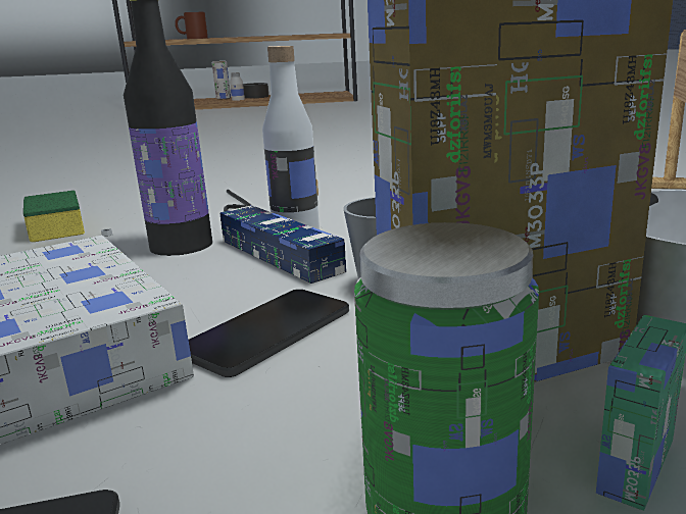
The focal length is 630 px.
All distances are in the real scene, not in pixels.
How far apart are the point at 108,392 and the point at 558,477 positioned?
309 mm

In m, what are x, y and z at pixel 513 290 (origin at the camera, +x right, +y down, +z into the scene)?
(0.073, 0.014, 0.266)

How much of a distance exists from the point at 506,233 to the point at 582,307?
6.94 inches

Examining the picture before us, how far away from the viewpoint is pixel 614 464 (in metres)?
0.331

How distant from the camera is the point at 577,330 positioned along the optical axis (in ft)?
1.485

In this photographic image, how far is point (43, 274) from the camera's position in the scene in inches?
21.60

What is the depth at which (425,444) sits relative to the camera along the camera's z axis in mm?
281

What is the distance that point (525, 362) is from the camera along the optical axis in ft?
0.916

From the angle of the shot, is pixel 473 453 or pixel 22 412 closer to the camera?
pixel 473 453

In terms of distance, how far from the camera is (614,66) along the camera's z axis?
0.393m

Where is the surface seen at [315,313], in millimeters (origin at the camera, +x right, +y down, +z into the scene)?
(-24, 51, 571)

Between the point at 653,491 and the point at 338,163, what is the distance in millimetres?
964

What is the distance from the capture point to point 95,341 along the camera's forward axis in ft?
1.460

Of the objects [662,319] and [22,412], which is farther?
[22,412]

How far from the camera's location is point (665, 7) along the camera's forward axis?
39.3 cm

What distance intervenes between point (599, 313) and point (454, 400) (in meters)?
0.233

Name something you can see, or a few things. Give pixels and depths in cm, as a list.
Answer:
- bottle (289,144): 74.5 cm
- sponge (52,215): 84.8 cm
- box (285,243): 68.1 cm
